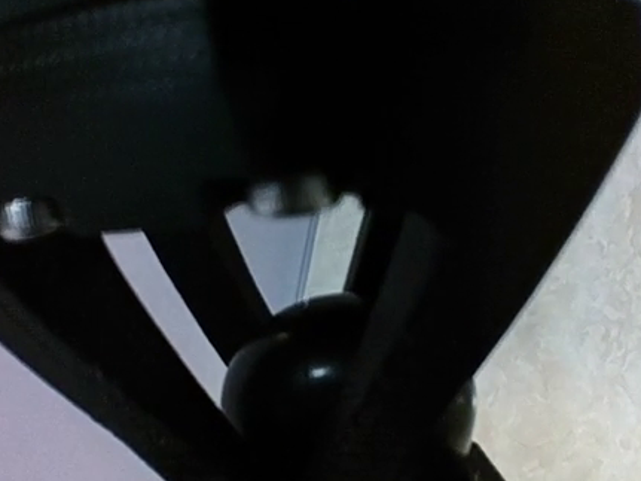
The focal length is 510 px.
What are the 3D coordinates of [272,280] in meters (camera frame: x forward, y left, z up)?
(0.672, 0.063, -0.054)

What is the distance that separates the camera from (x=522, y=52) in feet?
0.086

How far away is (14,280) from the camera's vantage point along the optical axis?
0.037 m

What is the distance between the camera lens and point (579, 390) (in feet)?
1.042

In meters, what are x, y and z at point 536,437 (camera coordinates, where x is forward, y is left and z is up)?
(0.335, -0.158, -0.149)

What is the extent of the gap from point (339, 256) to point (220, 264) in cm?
53.1

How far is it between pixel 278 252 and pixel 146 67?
2.146 ft

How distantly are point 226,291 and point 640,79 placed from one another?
7.3 centimetres

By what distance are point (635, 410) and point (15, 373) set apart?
58.6 cm

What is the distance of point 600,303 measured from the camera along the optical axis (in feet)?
1.060

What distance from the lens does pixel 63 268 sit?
43 mm

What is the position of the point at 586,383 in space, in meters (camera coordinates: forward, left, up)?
(0.315, -0.186, -0.104)

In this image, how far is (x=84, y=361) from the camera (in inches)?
1.69

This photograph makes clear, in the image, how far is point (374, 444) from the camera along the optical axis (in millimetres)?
51

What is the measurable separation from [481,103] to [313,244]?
0.643 metres

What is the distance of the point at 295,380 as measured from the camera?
64 millimetres

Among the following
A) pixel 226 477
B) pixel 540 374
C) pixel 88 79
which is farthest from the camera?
pixel 540 374

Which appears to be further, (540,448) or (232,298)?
(540,448)

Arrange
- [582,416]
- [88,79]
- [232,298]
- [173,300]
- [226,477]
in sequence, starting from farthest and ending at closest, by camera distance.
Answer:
1. [173,300]
2. [582,416]
3. [232,298]
4. [226,477]
5. [88,79]

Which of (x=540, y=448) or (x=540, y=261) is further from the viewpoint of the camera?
(x=540, y=448)

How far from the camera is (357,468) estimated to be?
0.054m

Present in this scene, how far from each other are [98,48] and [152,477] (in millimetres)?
82

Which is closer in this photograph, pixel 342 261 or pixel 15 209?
pixel 15 209
